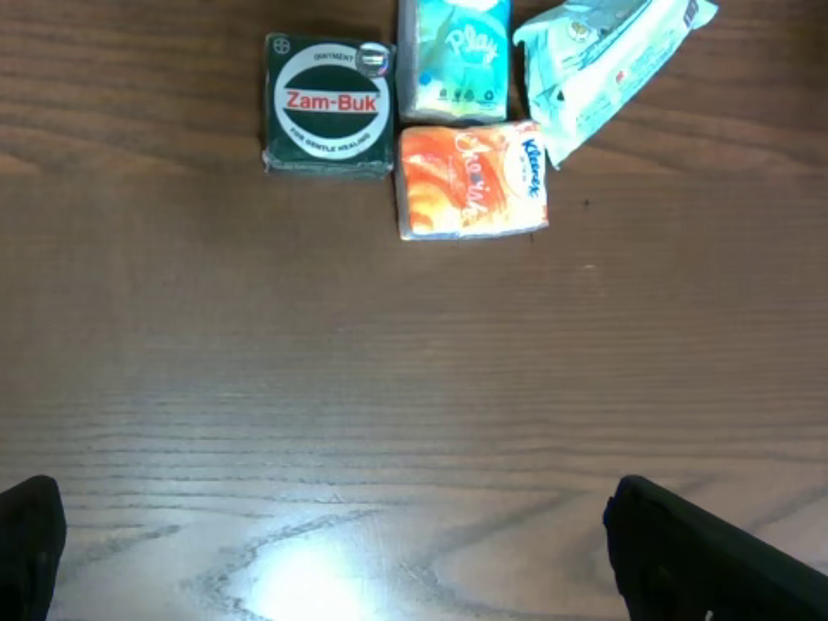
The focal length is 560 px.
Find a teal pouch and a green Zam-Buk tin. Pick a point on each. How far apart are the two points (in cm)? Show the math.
Teal pouch: at (452, 37), depth ≈ 26.8 cm
Green Zam-Buk tin: at (330, 83), depth ≈ 26.9 cm
Difference in the image plane ≈ 6.3 cm
Depth difference = 26.9 - 26.8 = 0.1 cm
Straight-line distance = √(difference in the image plane² + depth difference²) = √(6.3² + 0.1²) = 6.3 cm
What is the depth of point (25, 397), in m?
0.28
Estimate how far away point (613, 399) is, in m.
0.32
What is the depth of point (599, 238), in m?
0.32
